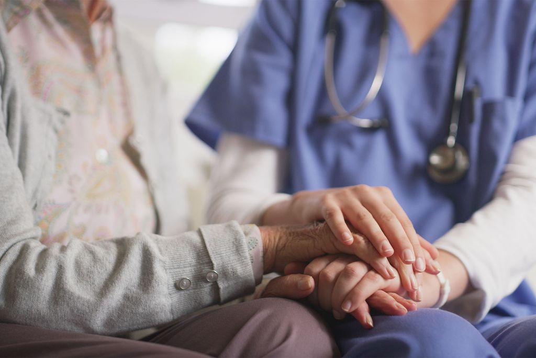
What's the z-distance of the spot at pixel (138, 262) from the camera in cm? Answer: Around 65.5 cm
Less than 100 cm between the lens and the spot at pixel (501, 218)? True or false? Answer: True
the depth at the stethoscope chest piece located at (448, 163) in cm? Answer: Around 82.8 cm
what depth is the spot at pixel (353, 42) at
Give it in cm. Answer: Around 89.5 cm
How far off is the spot at pixel (45, 215) from whoever took this picture in cm? Answer: Around 73.4 cm
